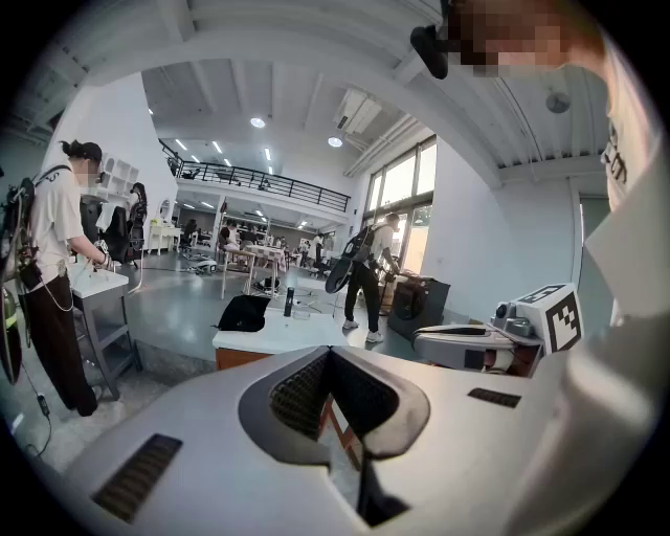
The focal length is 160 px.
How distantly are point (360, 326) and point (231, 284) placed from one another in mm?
2331

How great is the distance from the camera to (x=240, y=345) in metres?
0.59

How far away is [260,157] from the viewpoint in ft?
17.49

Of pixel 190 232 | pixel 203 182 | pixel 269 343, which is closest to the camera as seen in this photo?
pixel 269 343

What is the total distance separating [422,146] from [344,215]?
403.9 cm

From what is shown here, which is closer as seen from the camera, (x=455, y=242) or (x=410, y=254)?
(x=455, y=242)

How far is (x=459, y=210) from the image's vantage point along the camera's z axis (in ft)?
7.16

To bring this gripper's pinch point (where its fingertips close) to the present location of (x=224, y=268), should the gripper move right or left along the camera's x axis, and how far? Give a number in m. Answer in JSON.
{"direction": "left", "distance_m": 1.418}

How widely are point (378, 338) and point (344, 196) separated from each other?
627.8cm

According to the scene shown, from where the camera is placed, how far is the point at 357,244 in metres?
1.72

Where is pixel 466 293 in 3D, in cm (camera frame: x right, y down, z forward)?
(195.8, 39.3, 189.5)

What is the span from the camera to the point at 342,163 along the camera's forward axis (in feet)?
20.32

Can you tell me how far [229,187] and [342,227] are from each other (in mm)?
4923

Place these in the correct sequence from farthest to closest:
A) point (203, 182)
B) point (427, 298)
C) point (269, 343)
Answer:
point (203, 182), point (427, 298), point (269, 343)

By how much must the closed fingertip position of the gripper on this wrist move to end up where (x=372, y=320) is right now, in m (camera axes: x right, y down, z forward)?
(0.482, 0.621, 1.770)

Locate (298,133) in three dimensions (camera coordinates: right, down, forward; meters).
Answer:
(-1.325, -5.214, 4.994)

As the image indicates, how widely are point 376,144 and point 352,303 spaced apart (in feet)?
17.27

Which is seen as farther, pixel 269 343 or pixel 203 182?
pixel 203 182

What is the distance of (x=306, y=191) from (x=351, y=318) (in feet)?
19.16

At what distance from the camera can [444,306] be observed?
85.91 inches

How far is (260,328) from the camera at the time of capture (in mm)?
702

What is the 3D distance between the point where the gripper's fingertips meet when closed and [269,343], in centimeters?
69.4

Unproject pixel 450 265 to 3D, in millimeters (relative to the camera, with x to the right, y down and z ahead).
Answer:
(1932, -26, 2240)

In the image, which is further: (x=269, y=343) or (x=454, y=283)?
(x=454, y=283)

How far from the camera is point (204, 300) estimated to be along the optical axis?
66.72 inches

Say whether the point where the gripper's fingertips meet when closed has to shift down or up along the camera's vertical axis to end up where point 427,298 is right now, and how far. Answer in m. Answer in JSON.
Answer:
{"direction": "down", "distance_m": 0.353}

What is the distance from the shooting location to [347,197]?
21.981ft
